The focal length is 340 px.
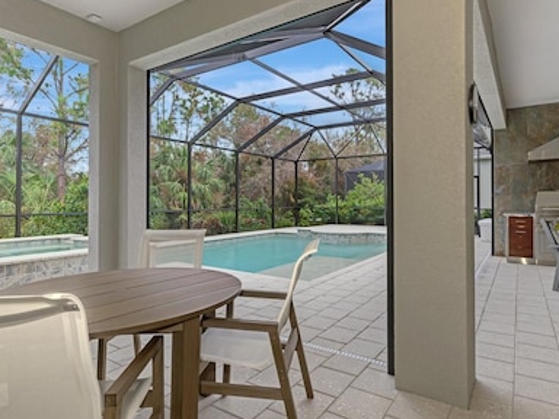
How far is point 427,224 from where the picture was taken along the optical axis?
1744 millimetres

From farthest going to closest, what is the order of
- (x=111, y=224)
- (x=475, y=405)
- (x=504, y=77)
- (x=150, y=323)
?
(x=504, y=77), (x=111, y=224), (x=475, y=405), (x=150, y=323)

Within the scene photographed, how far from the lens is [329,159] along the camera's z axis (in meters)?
10.4

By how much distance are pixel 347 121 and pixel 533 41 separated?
498 cm

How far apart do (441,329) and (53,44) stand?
3759mm

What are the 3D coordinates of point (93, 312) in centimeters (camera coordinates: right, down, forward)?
(-66, 36, 129)

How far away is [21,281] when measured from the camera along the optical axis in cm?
436

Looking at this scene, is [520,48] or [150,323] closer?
[150,323]

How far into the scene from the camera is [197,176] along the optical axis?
314 inches

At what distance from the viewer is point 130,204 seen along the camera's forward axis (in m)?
3.53

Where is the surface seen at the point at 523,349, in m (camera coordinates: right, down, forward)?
(1.71, 0.97, 2.28)

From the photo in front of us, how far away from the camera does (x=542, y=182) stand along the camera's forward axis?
564cm

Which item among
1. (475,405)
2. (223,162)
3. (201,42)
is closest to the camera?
(475,405)

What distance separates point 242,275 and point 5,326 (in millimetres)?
3799

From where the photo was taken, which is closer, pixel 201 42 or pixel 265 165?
pixel 201 42

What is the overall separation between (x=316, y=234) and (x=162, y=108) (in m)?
5.09

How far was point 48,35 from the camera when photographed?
306 centimetres

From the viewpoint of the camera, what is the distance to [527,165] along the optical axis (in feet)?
18.8

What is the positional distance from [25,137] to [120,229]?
451 centimetres

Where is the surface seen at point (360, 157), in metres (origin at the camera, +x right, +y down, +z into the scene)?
(2.46, -1.57, 9.94)

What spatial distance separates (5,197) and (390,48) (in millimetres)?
7154

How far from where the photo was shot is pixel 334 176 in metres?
10.5

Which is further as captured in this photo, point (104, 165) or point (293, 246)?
point (293, 246)
